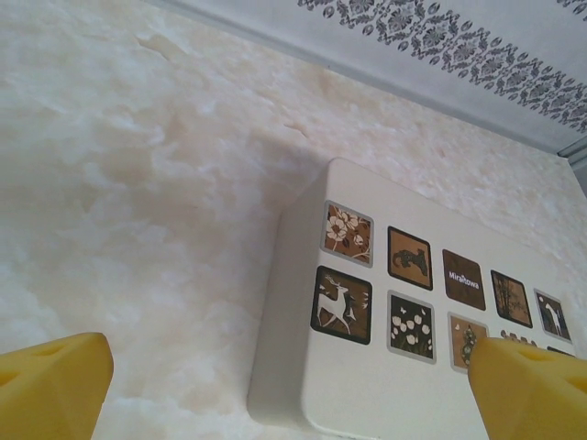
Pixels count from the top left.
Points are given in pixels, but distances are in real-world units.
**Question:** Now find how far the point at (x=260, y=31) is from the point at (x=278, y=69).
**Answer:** 6.8 cm.

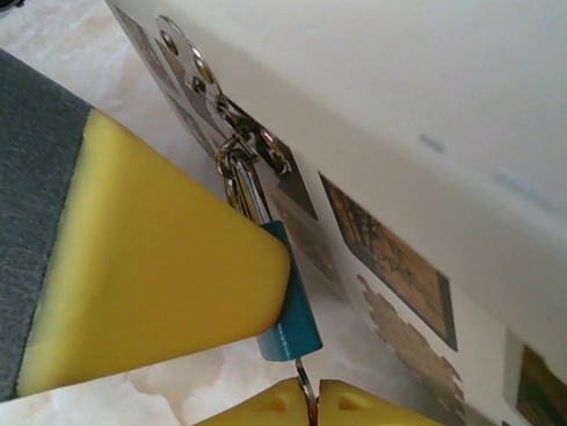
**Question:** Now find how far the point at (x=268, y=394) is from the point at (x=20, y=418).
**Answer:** 13.2 cm.

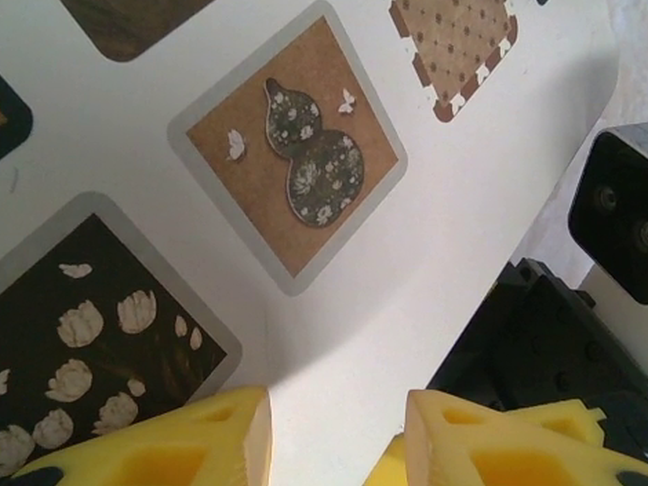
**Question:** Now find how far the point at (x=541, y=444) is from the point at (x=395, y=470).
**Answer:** 6.6 cm.

